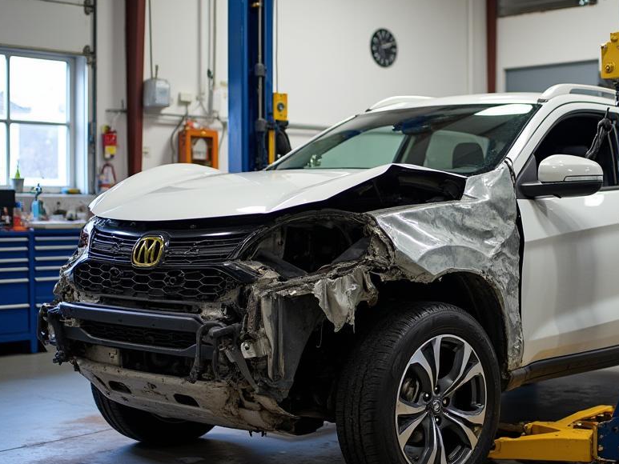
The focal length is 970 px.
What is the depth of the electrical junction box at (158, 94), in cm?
1005.5
